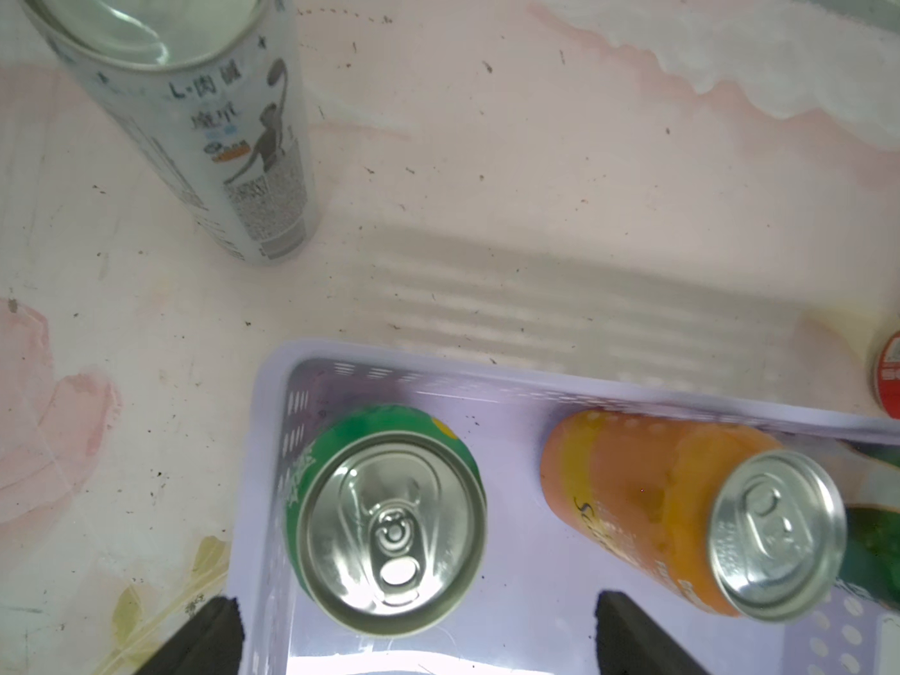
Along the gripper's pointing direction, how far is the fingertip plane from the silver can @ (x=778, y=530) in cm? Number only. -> 4.6
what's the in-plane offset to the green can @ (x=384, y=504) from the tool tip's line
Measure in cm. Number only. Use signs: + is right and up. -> (-1.0, +0.1)
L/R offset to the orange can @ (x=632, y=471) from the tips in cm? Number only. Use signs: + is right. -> +8.6
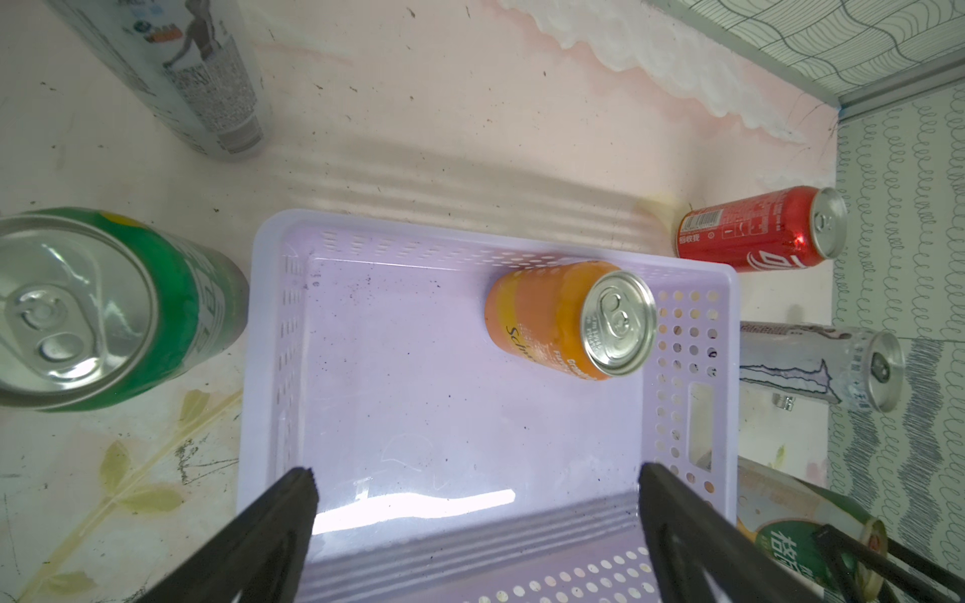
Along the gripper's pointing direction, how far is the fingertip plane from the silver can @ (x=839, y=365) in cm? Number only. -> 13.1
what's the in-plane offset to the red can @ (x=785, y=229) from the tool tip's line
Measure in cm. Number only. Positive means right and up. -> (+25.0, +0.8)
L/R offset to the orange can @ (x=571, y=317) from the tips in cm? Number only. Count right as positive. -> +4.9
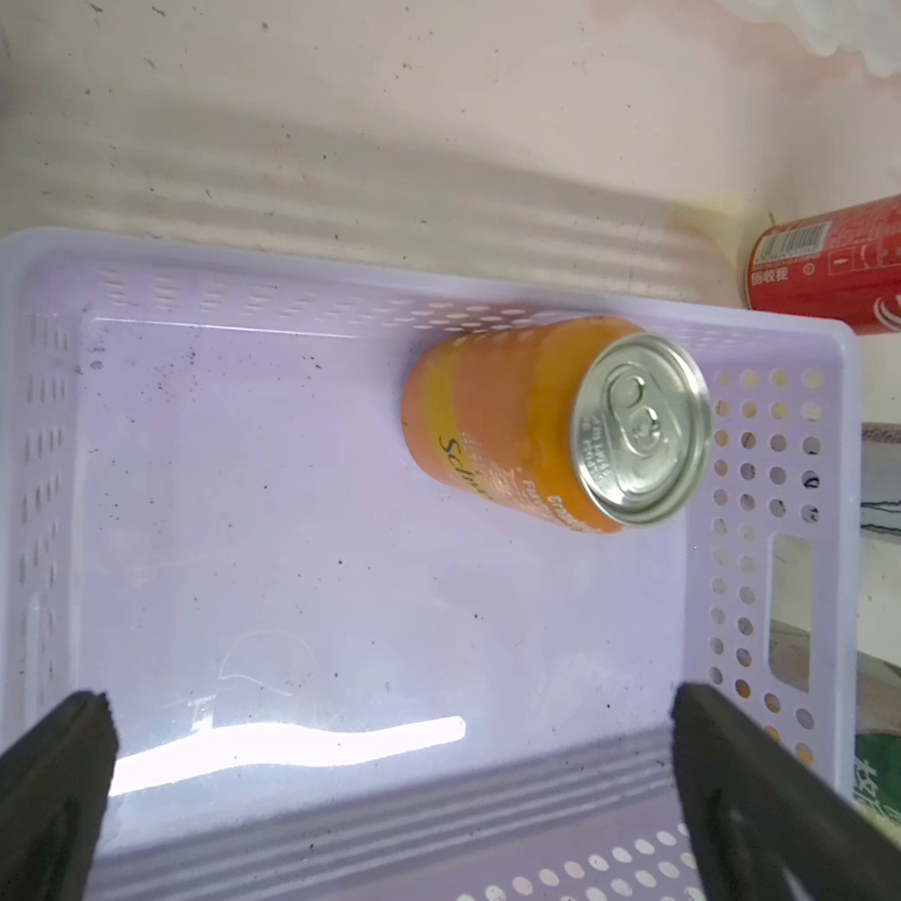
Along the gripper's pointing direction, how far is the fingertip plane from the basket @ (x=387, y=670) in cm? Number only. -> 12.2
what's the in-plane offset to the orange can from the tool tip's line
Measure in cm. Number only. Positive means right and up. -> (+4.7, +0.6)
